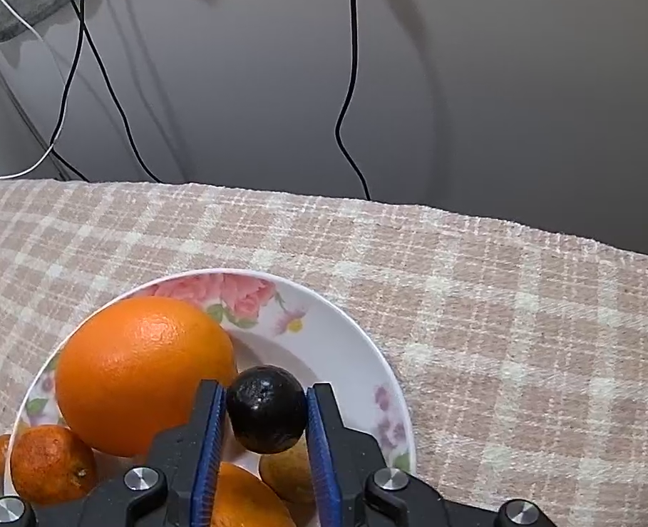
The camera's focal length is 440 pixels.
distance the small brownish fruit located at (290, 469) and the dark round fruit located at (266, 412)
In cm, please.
4.9 cm
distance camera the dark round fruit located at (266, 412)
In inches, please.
4.2 in
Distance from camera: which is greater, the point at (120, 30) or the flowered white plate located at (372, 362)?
the point at (120, 30)
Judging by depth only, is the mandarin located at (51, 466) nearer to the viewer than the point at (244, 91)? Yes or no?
yes
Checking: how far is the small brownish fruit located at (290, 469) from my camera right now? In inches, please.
5.5 in
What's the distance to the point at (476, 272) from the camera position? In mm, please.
217 mm
